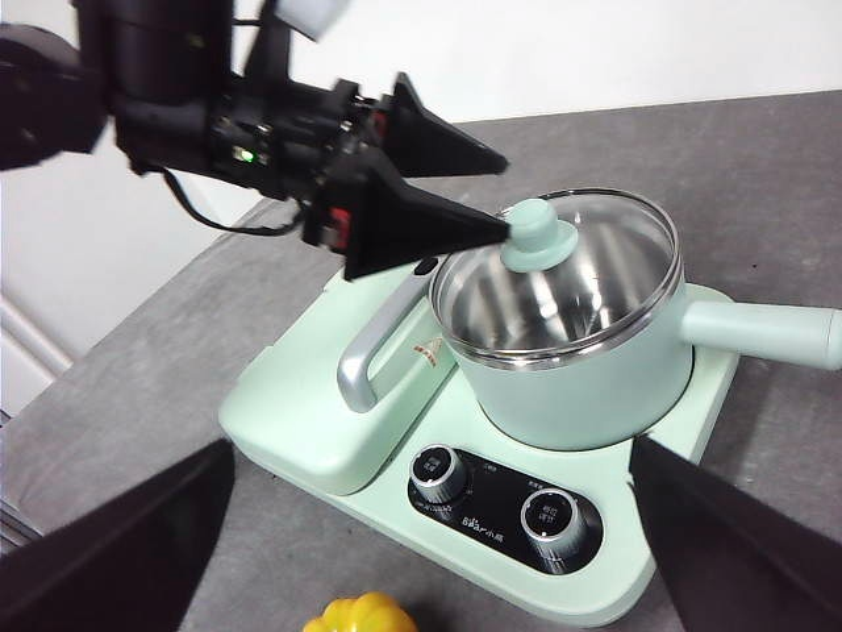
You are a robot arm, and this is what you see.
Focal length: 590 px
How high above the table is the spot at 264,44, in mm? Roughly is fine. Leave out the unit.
326
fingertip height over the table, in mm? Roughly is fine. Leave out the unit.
285
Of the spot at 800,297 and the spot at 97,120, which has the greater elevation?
spot at 97,120
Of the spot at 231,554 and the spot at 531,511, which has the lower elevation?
spot at 231,554
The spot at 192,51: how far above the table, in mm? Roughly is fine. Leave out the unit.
339
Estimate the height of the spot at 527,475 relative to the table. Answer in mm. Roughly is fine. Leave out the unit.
56
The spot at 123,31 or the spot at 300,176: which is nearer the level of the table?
spot at 300,176
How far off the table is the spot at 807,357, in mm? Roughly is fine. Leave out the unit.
109
